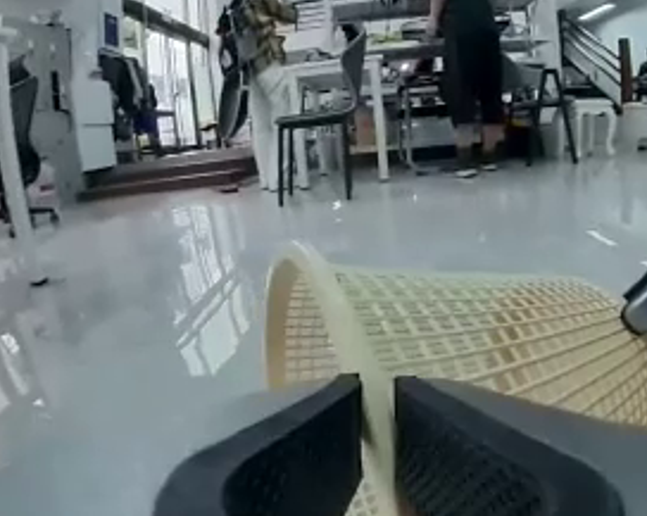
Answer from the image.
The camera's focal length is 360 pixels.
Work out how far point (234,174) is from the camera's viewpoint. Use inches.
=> 123.7 inches
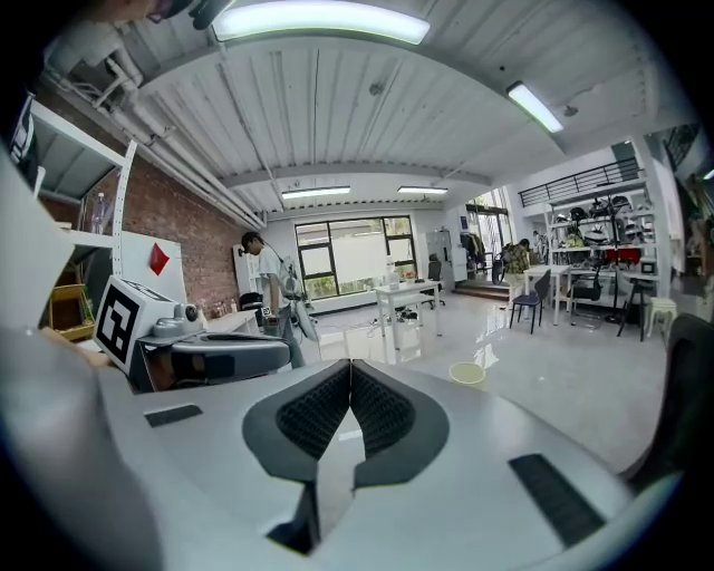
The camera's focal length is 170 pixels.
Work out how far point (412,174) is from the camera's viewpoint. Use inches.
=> 106.1 inches
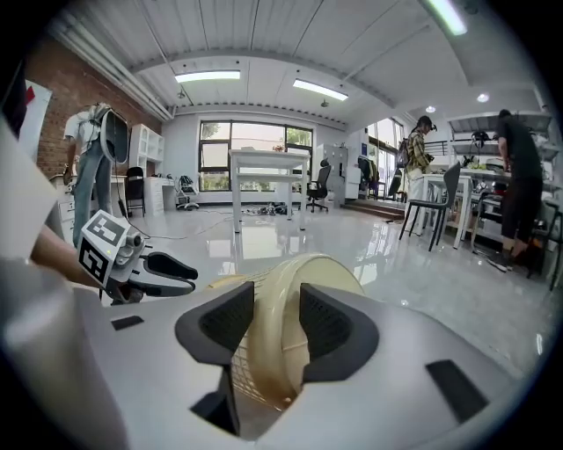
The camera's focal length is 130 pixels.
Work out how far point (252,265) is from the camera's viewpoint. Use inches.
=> 28.3 inches
